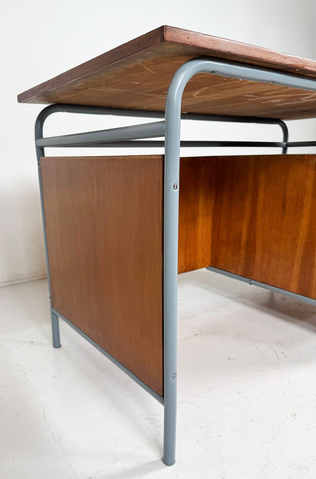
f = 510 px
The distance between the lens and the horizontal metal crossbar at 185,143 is 1.64 metres.
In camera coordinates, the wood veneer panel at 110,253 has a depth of 1.05 metres.
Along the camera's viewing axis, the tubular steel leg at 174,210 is 0.86 metres out.
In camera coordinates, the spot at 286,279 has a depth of 1.42 metres.
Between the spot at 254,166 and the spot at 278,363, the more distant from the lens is the spot at 254,166.
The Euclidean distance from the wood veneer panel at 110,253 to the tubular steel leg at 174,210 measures 0.25 metres.
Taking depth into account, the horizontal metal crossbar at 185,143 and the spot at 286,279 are 0.55 metres apart.
